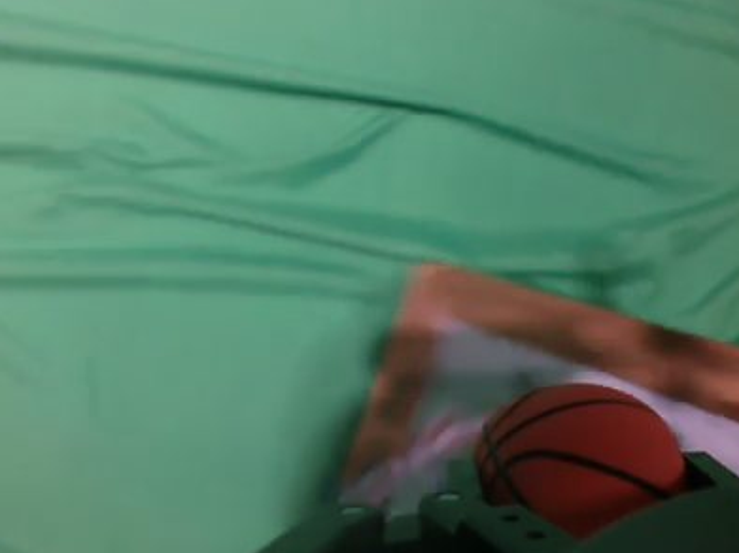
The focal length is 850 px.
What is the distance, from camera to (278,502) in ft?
1.682

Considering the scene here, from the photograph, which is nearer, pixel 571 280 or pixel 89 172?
pixel 89 172

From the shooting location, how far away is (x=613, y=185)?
1.723ft

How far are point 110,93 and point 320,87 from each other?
11.4 centimetres

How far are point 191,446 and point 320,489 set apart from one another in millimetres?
80

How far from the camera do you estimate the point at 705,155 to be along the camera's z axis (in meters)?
0.534

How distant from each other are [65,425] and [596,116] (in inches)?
14.18

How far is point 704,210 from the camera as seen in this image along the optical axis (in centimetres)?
53.4

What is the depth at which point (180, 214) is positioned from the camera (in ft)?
1.614

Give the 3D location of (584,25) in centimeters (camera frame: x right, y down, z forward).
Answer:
(13.3, -15.5, 51.9)

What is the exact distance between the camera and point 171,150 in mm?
489

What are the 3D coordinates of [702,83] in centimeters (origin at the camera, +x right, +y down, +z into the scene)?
(21.2, -12.3, 53.2)

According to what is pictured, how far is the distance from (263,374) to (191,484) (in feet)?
0.244

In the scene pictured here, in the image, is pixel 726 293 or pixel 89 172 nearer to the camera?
pixel 89 172

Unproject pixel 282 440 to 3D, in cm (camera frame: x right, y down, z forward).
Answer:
(-5.1, 9.7, 51.1)

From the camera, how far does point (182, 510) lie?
504 millimetres

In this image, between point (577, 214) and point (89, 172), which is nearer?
point (89, 172)

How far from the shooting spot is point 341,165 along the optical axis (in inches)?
19.84

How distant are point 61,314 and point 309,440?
0.156 metres

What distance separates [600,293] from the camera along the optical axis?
0.523 m

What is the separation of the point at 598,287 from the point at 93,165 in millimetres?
303
